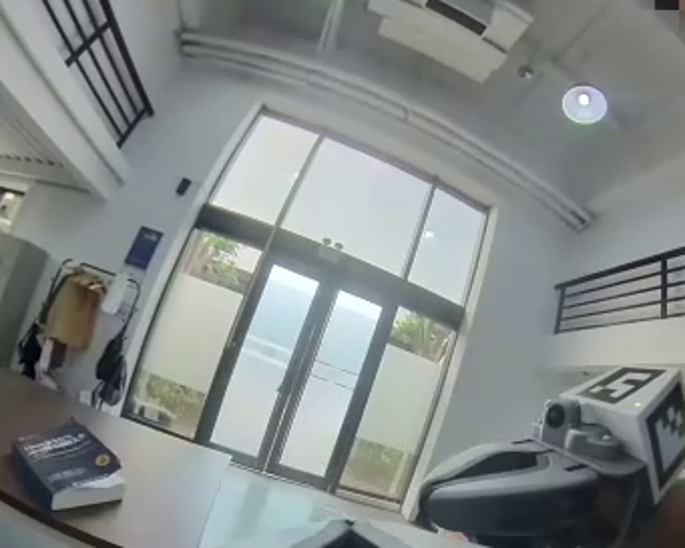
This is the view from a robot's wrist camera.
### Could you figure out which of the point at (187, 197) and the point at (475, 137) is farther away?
The point at (475, 137).

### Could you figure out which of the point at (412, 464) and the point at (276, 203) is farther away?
The point at (276, 203).

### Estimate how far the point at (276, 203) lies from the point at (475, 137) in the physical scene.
Approximately 2.72 m.

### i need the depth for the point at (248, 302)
Approximately 3.44 m.

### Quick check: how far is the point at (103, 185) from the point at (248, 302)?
Approximately 2.18 m.

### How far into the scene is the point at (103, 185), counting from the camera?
Approximately 3.07 m.

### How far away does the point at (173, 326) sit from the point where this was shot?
Approximately 3.22 m.

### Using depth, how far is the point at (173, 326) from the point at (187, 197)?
Approximately 1.48 m.

